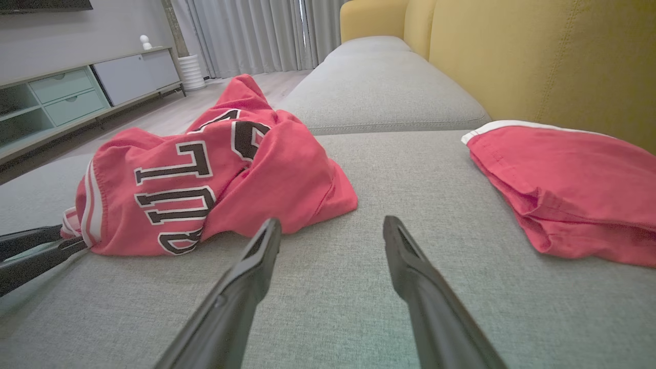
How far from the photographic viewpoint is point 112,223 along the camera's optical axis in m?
0.208

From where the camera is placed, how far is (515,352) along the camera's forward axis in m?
0.133

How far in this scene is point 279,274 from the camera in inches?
7.31

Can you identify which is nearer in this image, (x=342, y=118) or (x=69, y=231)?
(x=69, y=231)

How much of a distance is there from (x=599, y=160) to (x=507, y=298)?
0.158 metres

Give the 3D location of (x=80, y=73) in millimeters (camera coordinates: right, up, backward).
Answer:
(-1769, 943, -1707)

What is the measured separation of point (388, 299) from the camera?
0.164 metres

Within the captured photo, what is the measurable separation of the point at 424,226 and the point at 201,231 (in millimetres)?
179

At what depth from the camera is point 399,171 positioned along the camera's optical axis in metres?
0.282

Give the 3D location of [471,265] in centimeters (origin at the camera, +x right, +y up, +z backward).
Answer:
(10.1, -4.3, -17.7)

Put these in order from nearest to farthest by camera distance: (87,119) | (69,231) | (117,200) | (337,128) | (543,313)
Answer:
(543,313) → (117,200) → (69,231) → (337,128) → (87,119)

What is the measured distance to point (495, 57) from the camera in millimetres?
585

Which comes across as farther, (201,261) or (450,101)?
(450,101)

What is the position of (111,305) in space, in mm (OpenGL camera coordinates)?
(-161, -75, -181)

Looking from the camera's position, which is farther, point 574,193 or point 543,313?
point 574,193

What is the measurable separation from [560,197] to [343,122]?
45.0 centimetres

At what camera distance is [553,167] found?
8.08 inches

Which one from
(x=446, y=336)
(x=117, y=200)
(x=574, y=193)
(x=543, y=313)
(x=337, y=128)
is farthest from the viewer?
(x=337, y=128)

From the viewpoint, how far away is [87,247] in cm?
22.6

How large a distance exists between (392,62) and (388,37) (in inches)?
54.44

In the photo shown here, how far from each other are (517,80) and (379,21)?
2292 mm

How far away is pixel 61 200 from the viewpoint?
314 millimetres

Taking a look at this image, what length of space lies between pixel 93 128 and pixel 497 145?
9.713ft
